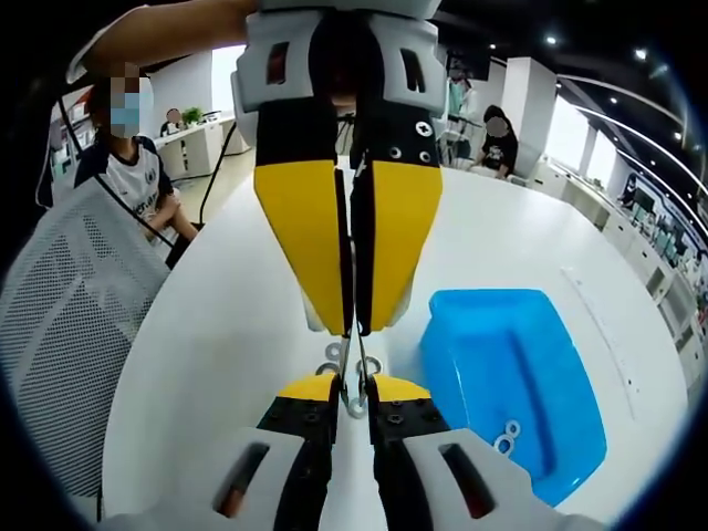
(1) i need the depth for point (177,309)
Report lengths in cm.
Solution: The camera is 17.9cm from point (177,309).
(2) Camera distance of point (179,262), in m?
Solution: 0.227m, roughly.
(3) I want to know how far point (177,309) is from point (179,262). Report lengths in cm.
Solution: Approximately 7.8cm.
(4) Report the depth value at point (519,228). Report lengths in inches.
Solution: Maybe 14.4in.
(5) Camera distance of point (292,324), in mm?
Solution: The camera is 186mm from point (292,324).
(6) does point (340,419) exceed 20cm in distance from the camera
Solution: no
